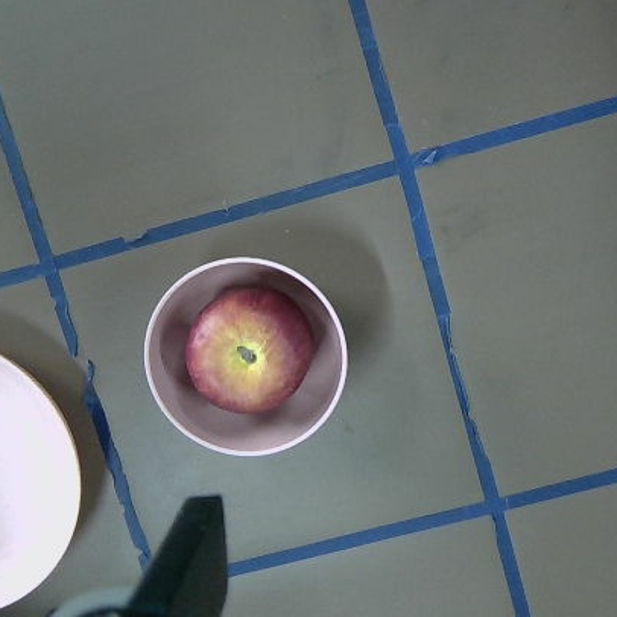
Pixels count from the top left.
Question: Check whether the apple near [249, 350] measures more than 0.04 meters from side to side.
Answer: yes

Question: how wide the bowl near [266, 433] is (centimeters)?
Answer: 12.3 centimeters

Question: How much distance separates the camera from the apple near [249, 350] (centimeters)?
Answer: 40.6 centimeters

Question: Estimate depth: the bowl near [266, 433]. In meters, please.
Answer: 0.439 meters

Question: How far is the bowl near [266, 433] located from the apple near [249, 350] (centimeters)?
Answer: 6.6 centimeters

